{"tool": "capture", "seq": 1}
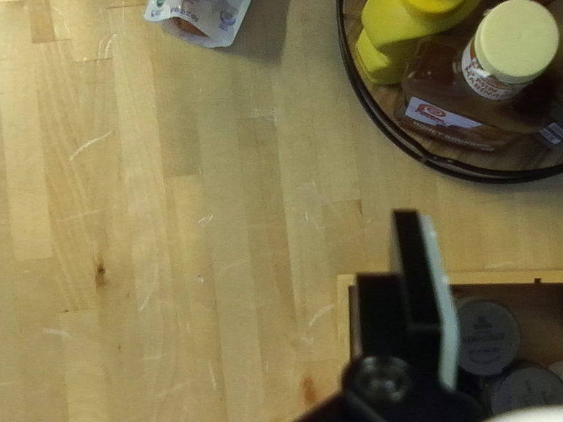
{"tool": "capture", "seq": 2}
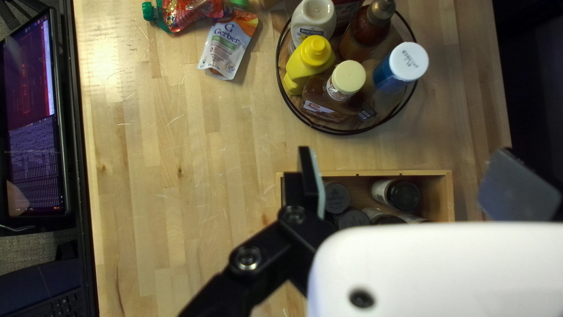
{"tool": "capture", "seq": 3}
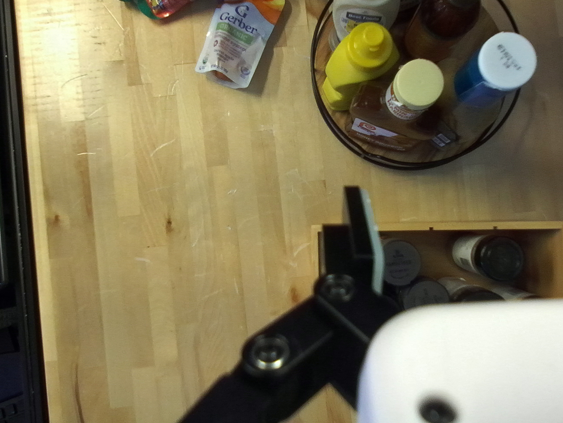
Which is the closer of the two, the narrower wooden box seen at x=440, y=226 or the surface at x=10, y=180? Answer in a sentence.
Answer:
Measured from the camera, the closer of the narrower wooden box seen at x=440, y=226 and the surface at x=10, y=180 is the narrower wooden box seen at x=440, y=226.
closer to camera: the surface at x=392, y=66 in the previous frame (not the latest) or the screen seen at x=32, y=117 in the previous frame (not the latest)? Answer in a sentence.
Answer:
When the surface at x=392, y=66 in the previous frame (not the latest) and the screen seen at x=32, y=117 in the previous frame (not the latest) are compared by distance to the camera, the closer is the surface at x=392, y=66 in the previous frame (not the latest).
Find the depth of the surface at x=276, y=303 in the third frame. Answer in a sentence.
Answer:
The range from the camera to the surface at x=276, y=303 in the third frame is 55.1 cm.
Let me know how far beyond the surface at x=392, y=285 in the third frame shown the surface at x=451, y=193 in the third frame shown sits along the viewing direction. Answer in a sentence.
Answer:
Seen from the camera, the surface at x=451, y=193 in the third frame shown lies further off than the surface at x=392, y=285 in the third frame shown by about 11.1 cm.
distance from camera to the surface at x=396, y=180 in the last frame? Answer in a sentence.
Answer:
Measured from the camera, the surface at x=396, y=180 in the last frame is 54.5 cm away.
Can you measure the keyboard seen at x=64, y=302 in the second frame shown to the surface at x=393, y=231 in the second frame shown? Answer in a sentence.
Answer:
The distance separating the keyboard seen at x=64, y=302 in the second frame shown and the surface at x=393, y=231 in the second frame shown is roughly 86.8 cm.
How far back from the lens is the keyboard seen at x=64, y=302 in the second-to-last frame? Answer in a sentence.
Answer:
Looking through the camera, the keyboard seen at x=64, y=302 in the second-to-last frame is about 70.8 cm away.
